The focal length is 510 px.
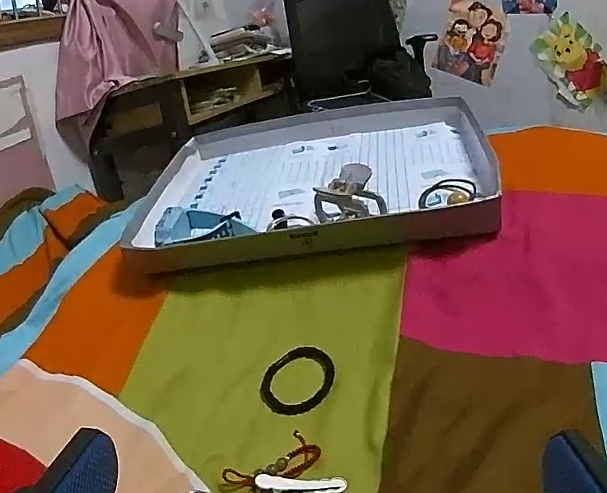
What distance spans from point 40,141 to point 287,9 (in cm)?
120.5

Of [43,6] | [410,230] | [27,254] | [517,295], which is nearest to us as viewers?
[517,295]

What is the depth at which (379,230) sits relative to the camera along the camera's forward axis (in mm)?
399

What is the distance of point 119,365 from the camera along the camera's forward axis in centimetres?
39.0

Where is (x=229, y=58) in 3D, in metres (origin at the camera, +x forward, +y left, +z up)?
(1.899, 0.296, 0.747)

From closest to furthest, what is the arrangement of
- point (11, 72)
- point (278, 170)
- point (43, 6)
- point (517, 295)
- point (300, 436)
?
point (300, 436) → point (517, 295) → point (278, 170) → point (11, 72) → point (43, 6)

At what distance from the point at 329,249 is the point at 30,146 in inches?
45.11

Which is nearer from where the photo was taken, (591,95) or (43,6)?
(43,6)

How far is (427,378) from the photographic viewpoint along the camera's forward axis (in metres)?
0.332

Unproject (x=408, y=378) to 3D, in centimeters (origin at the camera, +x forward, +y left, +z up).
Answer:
(33.7, -7.3, -9.1)

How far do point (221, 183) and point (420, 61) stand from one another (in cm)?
156.4

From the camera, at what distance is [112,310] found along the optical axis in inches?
17.72

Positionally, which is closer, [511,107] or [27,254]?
[27,254]

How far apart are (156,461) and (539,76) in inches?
86.11

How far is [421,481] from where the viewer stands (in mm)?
262

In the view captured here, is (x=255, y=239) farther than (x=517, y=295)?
Yes

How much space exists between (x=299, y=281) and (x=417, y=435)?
0.174 meters

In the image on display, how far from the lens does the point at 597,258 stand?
0.356 m

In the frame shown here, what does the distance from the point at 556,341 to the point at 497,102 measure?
2.004 meters

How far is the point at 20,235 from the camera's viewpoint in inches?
40.94

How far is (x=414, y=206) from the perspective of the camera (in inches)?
17.34

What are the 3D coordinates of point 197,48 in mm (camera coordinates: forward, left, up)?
(1979, 447, 832)

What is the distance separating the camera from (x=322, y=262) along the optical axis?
1.406ft
